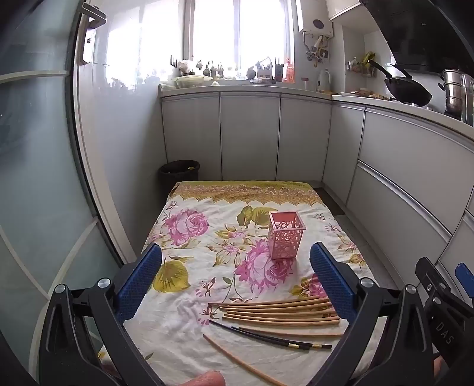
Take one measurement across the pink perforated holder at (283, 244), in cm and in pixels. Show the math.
Physical size ≈ 12.0 cm
Edges: (287, 211), (287, 258)
Size in the image = 258 - 211 = 47 px
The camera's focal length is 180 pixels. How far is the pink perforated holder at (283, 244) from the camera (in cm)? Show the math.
Depth = focal length * physical size / size in the image = 180 * 12.0 / 47 = 46.0 cm
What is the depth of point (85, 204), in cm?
32.8
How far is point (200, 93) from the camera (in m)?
1.043
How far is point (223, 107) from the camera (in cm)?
109.8
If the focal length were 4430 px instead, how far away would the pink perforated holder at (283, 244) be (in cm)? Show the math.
Depth = focal length * physical size / size in the image = 4430 * 12.0 / 47 = 1131.1 cm
